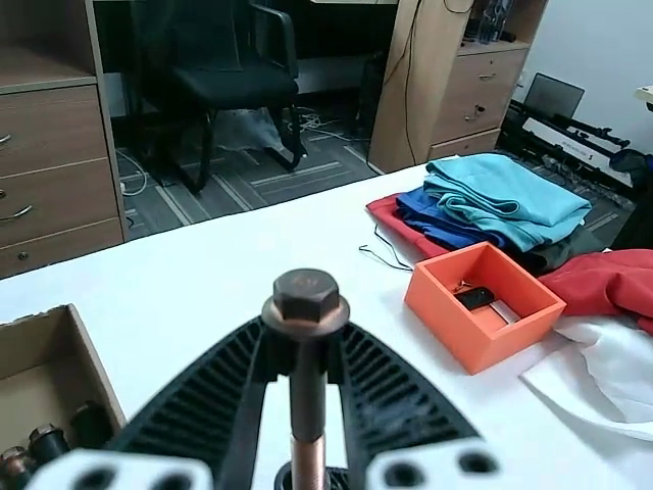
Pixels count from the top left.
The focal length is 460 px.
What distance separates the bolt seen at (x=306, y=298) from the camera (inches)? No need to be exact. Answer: 5 in
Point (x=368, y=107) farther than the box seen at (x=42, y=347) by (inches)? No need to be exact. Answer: 85 in
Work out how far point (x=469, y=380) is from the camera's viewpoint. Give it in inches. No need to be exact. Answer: 16 in
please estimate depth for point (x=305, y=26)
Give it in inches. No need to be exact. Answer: 95 in
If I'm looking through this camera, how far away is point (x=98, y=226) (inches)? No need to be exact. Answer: 57 in
